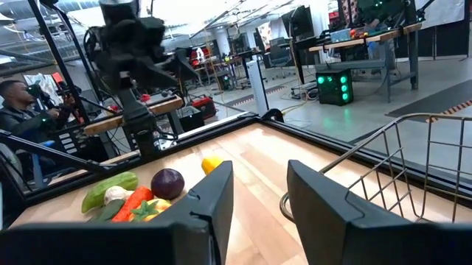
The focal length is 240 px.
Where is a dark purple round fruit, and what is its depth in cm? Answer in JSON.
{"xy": [167, 182], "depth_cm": 48.1}
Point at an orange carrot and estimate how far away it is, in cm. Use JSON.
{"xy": [141, 195], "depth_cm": 47.6}
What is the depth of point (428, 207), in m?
0.30
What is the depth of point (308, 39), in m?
4.12
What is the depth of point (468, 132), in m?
2.08
